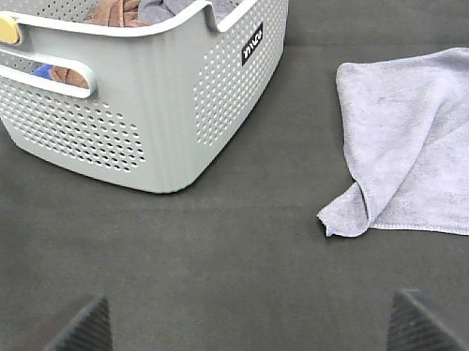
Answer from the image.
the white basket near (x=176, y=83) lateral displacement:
Left: 6 centimeters
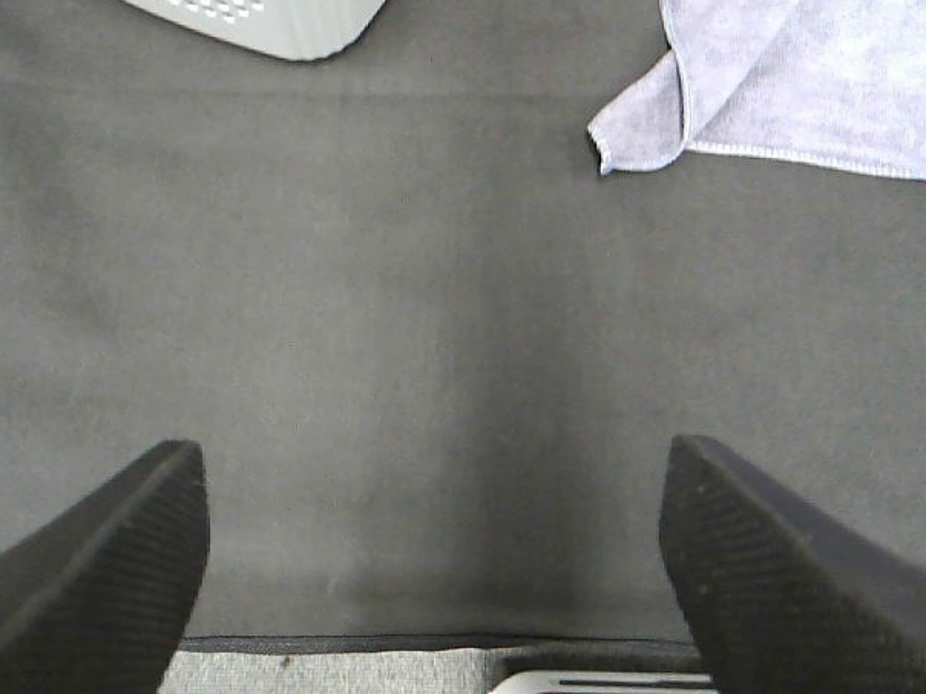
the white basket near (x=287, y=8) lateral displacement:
Left: 7 centimeters
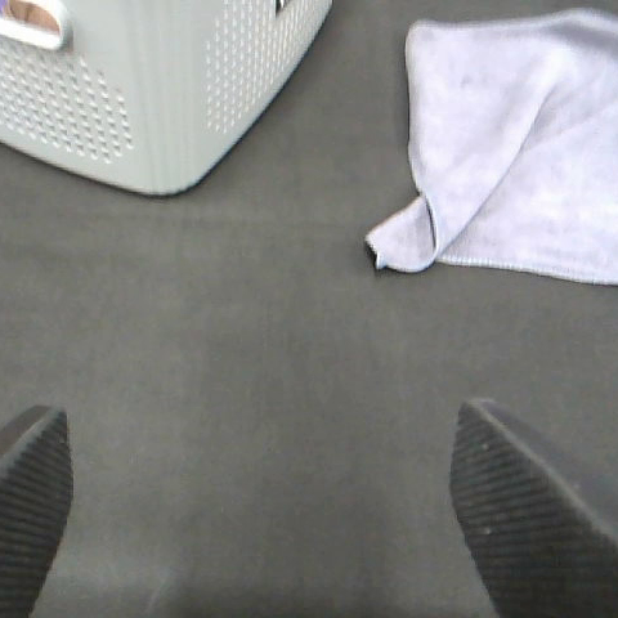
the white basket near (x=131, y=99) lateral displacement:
Left: 8 centimeters
